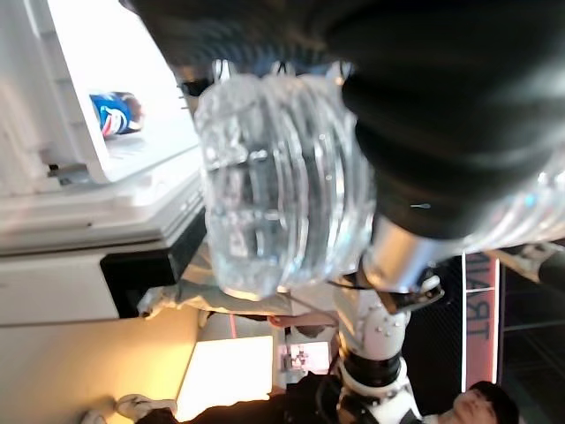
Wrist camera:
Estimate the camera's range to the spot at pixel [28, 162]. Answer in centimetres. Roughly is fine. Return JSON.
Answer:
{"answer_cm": 22}
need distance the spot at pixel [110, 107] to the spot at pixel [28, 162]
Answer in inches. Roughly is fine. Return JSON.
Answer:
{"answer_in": 8}
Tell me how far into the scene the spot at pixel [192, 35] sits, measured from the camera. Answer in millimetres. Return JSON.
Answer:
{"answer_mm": 71}
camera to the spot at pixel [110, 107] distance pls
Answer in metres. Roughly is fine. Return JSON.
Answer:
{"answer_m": 0.39}
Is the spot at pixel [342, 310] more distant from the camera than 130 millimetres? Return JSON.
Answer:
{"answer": true}
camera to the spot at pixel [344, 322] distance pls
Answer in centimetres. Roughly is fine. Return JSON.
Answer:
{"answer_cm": 30}
